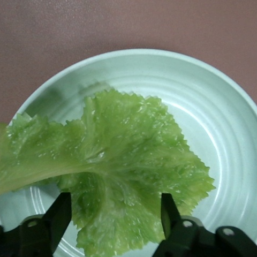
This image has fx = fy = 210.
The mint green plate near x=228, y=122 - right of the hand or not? yes
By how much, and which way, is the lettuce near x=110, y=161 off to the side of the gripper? With respect to the gripper tips, the lateral displacement of the lettuce near x=110, y=161 is 0.1 cm left.
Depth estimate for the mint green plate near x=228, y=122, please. Seen from the camera, the mint green plate near x=228, y=122 lies at a depth of 14.9 cm.
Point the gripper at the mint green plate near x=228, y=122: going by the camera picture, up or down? Aiming the end effector at the mint green plate near x=228, y=122 requires, in the camera image, a move up.
